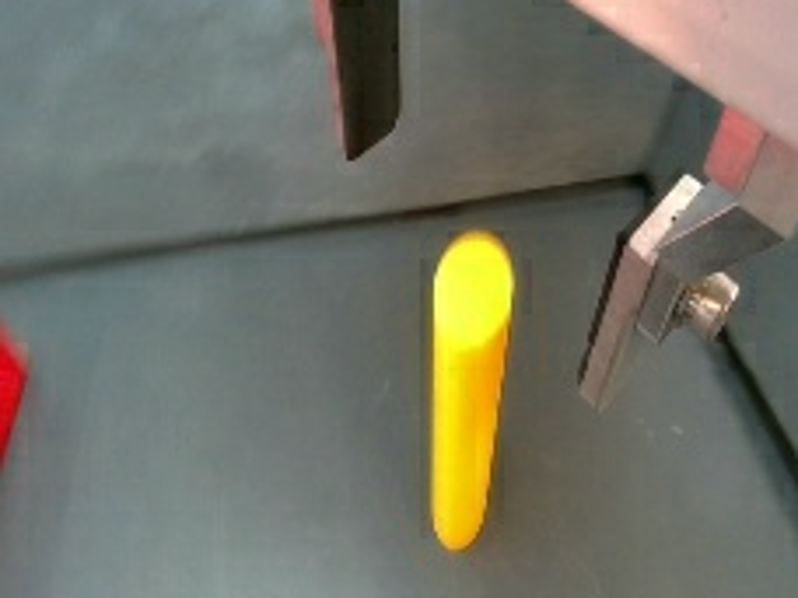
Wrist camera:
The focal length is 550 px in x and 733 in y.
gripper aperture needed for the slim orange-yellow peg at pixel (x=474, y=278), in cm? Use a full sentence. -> Side to side, the width of the slim orange-yellow peg at pixel (x=474, y=278) is about 1.9 centimeters.
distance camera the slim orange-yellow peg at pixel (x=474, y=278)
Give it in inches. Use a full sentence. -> The estimated depth of the slim orange-yellow peg at pixel (x=474, y=278) from the camera is 6.3 inches.
